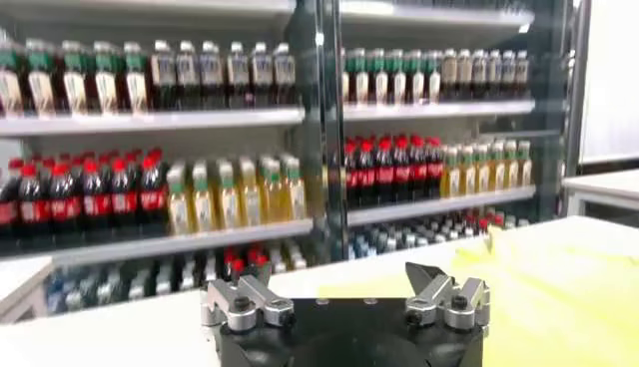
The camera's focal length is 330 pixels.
Which of pixel (479, 178) or pixel (353, 58) is the shorter distance from the camera?
pixel (353, 58)
what is distance of pixel (583, 110) to the camera
approx. 2.2 m
Give an estimate of the distance between pixel (255, 243) and pixel (545, 138).
approx. 1.2 m
farther from camera: pixel (545, 138) or pixel (279, 211)?
pixel (545, 138)
Is pixel (588, 166) or pixel (255, 243) the nearer one?
pixel (255, 243)
